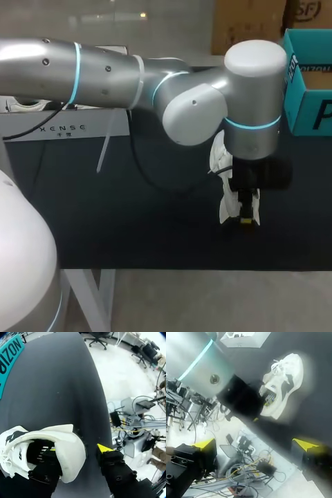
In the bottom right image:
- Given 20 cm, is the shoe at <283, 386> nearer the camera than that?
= No.
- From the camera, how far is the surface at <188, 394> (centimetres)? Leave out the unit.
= 216.3
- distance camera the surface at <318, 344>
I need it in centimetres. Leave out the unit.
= 33.2
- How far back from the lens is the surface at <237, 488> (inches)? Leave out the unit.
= 39.4
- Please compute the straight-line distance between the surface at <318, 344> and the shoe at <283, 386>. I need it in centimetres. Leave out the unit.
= 30.4
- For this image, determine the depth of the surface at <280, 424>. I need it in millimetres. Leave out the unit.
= 384
